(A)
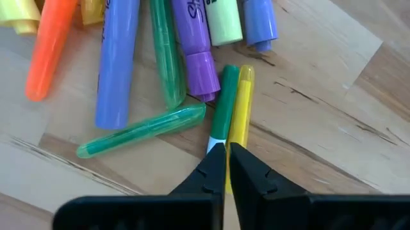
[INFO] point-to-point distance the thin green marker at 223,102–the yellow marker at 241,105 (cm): 1.2
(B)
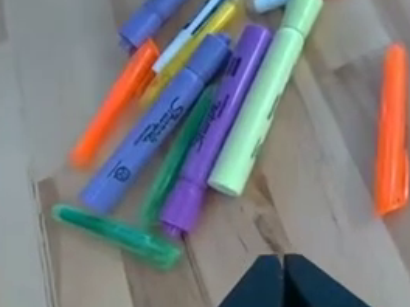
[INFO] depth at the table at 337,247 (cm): 22.8
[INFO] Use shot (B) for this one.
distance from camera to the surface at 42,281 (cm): 28.5
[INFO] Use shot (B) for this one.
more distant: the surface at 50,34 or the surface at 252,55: surface at 50,34
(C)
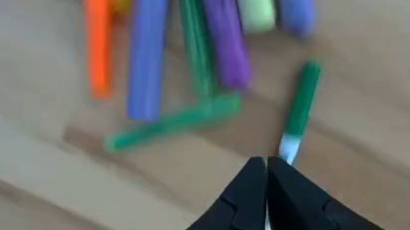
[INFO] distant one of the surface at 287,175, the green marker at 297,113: green marker at 297,113
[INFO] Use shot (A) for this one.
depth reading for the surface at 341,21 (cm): 13.3
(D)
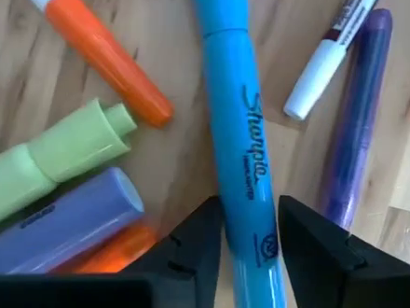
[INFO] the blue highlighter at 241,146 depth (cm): 9.1
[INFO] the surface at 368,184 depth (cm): 11.3
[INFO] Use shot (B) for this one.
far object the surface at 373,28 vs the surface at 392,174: surface at 373,28
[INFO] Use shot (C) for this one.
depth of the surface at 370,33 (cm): 17.7
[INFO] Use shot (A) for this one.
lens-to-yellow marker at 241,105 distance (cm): 13.2
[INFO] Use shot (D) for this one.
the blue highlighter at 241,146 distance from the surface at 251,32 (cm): 4.2
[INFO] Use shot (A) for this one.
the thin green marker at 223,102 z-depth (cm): 13.0
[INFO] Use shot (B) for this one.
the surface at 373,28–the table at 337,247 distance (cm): 11.9
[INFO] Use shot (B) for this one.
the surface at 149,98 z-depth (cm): 29.9
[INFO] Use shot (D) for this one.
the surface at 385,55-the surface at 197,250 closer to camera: surface at 197,250
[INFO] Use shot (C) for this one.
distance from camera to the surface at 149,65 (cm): 17.8
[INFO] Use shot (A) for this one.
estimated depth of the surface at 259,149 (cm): 14.9
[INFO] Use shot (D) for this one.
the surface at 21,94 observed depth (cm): 9.7
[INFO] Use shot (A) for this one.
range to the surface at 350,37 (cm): 13.6
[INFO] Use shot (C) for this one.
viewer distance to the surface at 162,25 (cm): 17.5
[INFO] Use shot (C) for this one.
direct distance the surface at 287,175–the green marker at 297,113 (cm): 10.8
